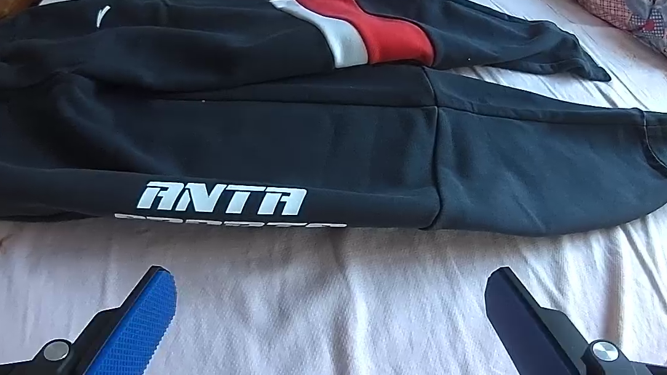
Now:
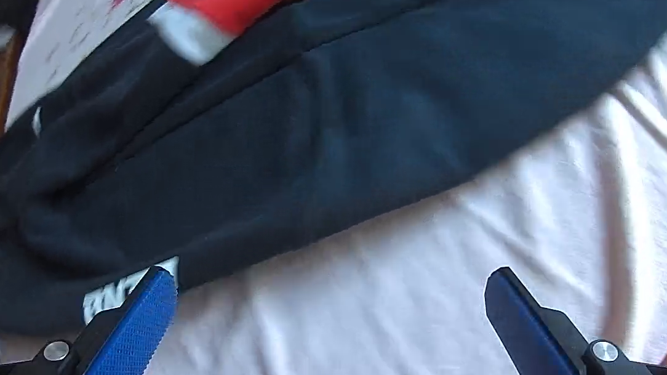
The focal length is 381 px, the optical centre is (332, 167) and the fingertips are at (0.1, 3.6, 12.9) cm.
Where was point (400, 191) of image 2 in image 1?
[506, 225]
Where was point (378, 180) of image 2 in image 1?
[495, 210]
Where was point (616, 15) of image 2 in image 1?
[635, 182]
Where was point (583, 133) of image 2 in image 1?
[602, 243]
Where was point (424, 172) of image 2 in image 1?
[520, 220]
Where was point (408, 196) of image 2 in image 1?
[507, 230]
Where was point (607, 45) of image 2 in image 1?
[627, 198]
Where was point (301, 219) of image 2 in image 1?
[447, 210]
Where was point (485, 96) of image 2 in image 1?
[554, 194]
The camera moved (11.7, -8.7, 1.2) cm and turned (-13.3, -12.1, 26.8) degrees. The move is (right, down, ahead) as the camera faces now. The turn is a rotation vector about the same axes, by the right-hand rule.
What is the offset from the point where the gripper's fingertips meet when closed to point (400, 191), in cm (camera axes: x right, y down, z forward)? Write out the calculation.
Match in image 1: (506, 225)
Lens distortion: too large to triangulate
Depth ≈ 18.3 cm
Right of the camera = (x - centre x) × depth / focal length = (400 - 332) × 18.3 / 381 = 3.3 cm
Down from the camera = (y - centre y) × depth / focal length = (191 - 167) × 18.3 / 381 = 1.2 cm
From the fingertips = (right, down, depth) - fingertips = (3.3, 1.2, 18.3) - (0.1, 3.6, 12.9) = (3.2, -2.4, 5.4) cm
If I closed now, would that point be between the fingertips? no
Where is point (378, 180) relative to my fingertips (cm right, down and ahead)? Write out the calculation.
Match in image 1: (495, 210)
Lens distortion: too large to triangulate
Depth ≈ 18.7 cm
Right of the camera = (x - centre x) × depth / focal length = (378 - 332) × 18.7 / 381 = 2.3 cm
Down from the camera = (y - centre y) × depth / focal length = (180 - 167) × 18.7 / 381 = 0.6 cm
From the fingertips = (right, down, depth) - fingertips = (2.3, 0.6, 18.7) - (0.1, 3.6, 12.9) = (2.2, -3.0, 5.8) cm
If I closed now, would that point be between the fingertips? no
